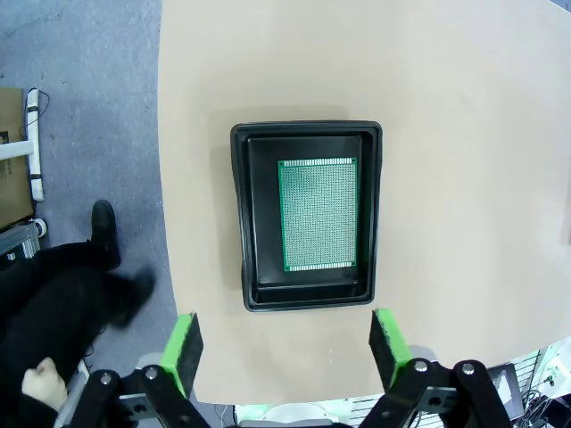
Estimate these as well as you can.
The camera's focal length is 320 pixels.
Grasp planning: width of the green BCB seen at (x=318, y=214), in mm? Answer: about 79 mm
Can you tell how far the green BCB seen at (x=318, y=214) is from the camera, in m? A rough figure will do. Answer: about 0.33 m
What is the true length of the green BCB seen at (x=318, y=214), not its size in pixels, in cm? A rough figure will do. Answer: about 12 cm
